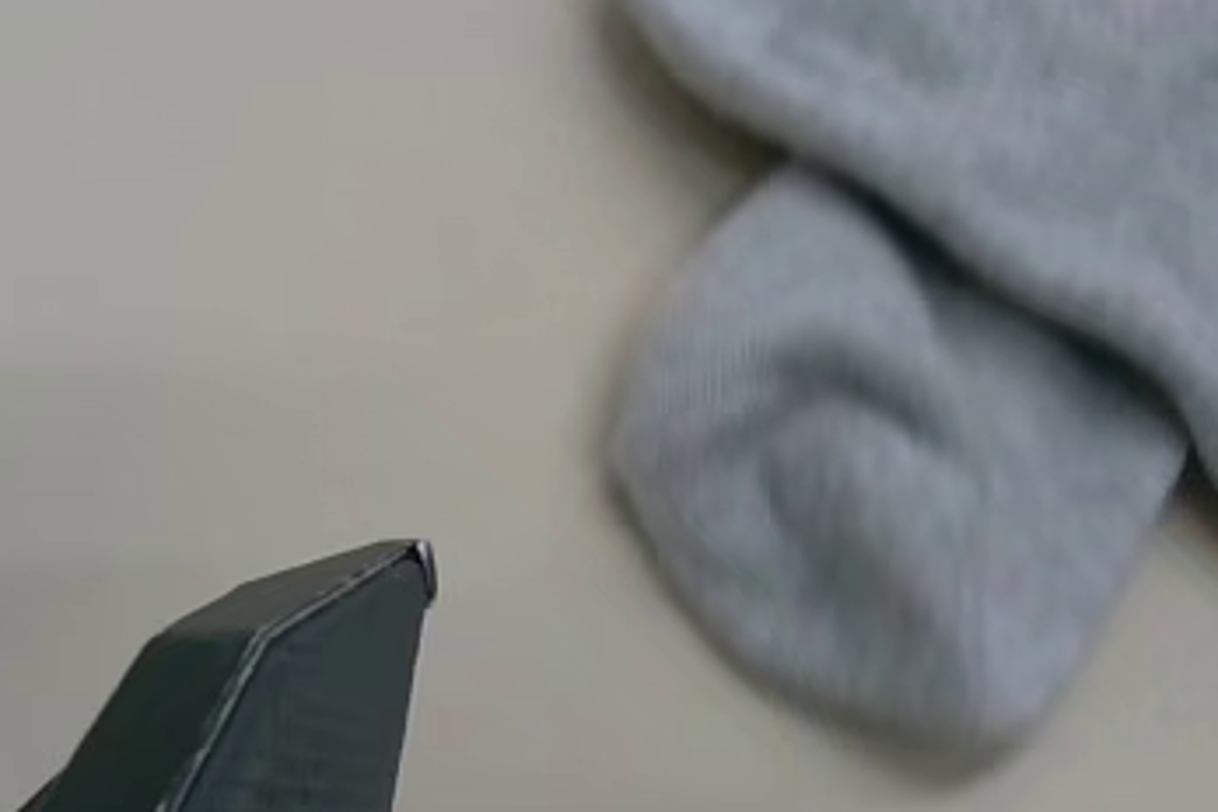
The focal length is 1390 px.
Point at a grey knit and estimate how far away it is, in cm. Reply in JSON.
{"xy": [897, 488], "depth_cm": 18.1}
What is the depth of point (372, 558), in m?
0.095
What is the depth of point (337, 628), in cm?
8.2
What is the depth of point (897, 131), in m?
0.215
